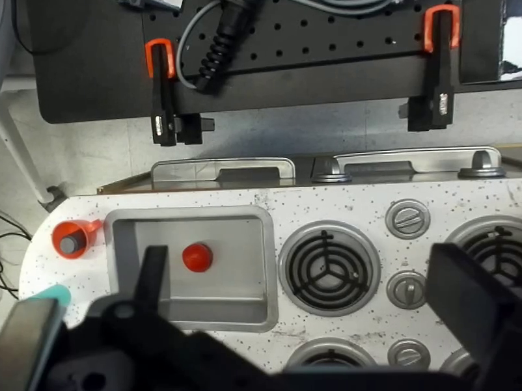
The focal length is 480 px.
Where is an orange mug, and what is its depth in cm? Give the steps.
Position in the image: (74, 233)
Endpoints: (52, 240), (95, 238)
Apparent size = √((95 − 52)² + (240 − 238)²) = 43 px
Physical size ≈ 6.4 cm
Depth = focal length × physical size / apparent size = 480 × 6.4 / 43 = 71.4 cm
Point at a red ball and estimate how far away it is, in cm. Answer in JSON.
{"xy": [196, 252], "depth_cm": 73.7}
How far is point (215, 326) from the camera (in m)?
0.704
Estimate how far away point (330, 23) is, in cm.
47.0
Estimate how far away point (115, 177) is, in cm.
130.7
